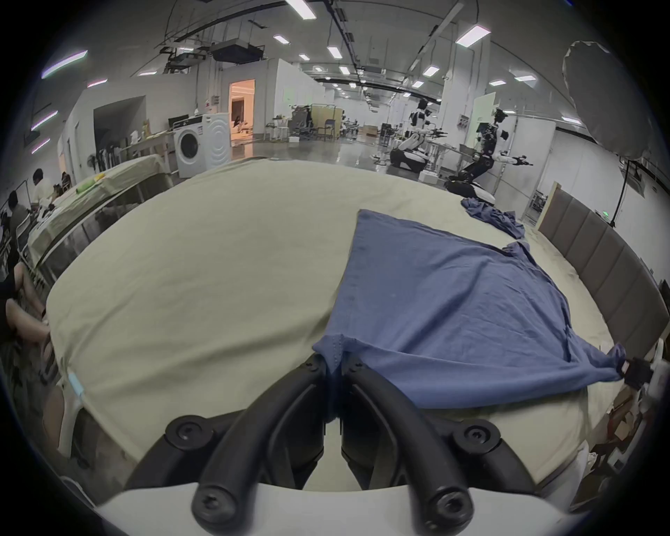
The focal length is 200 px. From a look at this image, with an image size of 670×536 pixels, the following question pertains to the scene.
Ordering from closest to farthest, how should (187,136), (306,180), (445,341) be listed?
(445,341) < (306,180) < (187,136)

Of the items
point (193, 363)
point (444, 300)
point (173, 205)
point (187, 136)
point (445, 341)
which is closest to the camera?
point (193, 363)

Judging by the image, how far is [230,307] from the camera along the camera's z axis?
224 millimetres

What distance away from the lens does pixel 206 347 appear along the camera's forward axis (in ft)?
0.579

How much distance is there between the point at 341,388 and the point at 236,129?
7.769 m

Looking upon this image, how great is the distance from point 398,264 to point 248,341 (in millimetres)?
247

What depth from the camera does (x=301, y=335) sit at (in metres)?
0.212

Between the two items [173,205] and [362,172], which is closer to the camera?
[173,205]

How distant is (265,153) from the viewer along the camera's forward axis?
353.6 centimetres

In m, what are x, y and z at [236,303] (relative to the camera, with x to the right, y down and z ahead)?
(-0.126, 0.044, 0.230)

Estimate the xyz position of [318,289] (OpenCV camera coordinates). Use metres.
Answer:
(-0.022, 0.027, 0.269)

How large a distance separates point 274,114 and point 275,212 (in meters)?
6.793

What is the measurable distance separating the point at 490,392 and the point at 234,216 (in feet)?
1.670

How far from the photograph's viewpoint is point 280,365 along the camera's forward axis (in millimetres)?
182

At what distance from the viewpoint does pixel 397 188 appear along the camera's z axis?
717 millimetres

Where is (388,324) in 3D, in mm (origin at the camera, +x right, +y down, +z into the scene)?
(61, 63, 217)

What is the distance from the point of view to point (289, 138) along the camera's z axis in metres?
4.809

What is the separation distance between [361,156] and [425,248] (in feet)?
14.653

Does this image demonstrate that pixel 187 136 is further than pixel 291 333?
Yes

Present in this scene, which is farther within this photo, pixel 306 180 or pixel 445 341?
pixel 306 180

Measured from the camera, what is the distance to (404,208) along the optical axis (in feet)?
1.814

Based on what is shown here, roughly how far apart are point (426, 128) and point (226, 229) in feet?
14.559

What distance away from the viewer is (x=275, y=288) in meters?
0.260
